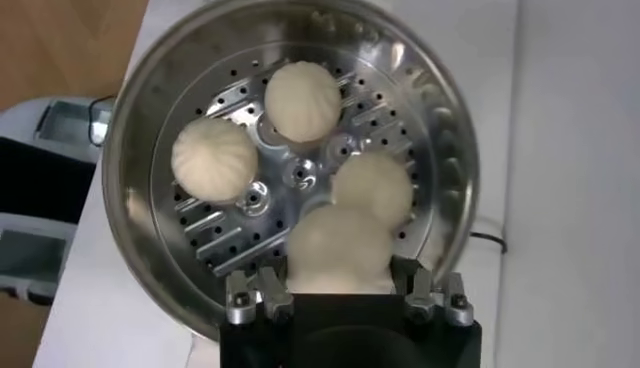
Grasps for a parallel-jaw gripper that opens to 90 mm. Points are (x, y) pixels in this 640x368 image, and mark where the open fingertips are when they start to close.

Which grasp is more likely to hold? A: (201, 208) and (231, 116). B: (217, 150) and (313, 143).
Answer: A

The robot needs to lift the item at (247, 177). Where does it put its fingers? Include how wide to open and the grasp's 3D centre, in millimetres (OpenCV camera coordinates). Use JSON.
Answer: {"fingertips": [[180, 196], [252, 128]], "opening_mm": 90, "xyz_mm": [-98, -22, 301]}

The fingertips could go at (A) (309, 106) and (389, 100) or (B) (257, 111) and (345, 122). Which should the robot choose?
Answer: B

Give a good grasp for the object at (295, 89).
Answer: [[257, 105], [347, 109]]

